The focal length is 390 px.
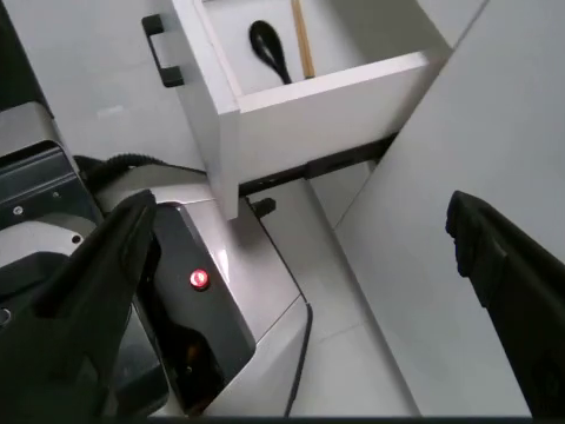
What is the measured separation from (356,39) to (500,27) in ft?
0.672

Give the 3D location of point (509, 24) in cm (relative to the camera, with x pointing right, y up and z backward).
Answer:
(15.9, 13.2, -27.0)

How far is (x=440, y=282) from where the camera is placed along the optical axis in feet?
1.478

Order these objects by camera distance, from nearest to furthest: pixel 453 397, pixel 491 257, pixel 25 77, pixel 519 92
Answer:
pixel 491 257, pixel 519 92, pixel 25 77, pixel 453 397

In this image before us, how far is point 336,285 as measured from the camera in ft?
2.256

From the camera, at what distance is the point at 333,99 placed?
338 mm

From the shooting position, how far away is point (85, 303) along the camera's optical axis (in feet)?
0.255

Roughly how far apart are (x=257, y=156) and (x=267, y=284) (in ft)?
0.644

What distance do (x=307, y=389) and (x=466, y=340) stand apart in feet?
1.023

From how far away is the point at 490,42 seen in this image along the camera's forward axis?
290mm

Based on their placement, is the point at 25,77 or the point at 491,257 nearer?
the point at 491,257

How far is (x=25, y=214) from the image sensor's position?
0.324 meters

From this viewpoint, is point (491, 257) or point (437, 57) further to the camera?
point (437, 57)

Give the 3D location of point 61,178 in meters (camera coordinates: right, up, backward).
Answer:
(-0.196, 0.030, -0.336)

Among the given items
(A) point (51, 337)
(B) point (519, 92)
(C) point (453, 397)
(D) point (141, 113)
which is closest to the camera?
(A) point (51, 337)

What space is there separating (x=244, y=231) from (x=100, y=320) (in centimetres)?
43.4

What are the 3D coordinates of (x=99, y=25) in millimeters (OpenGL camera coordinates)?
(-407, 415, -841)

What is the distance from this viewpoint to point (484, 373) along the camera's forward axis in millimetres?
414

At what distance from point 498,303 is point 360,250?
1.750 ft

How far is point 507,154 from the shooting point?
31.1cm

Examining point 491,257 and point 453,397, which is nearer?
point 491,257

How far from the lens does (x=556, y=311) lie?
3.04 inches

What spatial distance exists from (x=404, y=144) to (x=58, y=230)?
358 mm
